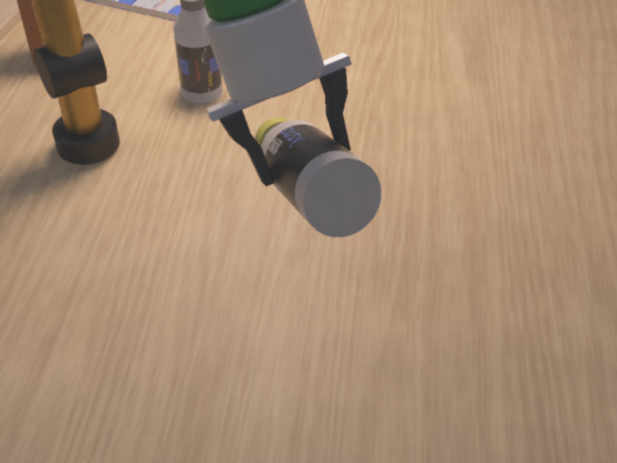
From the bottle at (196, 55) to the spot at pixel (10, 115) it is 0.250m.
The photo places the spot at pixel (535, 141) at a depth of 1.025m.
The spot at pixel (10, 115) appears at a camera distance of 1.064m.
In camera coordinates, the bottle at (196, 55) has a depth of 1.034m.
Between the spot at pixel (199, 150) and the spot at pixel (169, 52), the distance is 0.228m.
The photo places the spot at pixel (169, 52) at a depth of 1.170m.
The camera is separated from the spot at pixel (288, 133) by 0.502m.
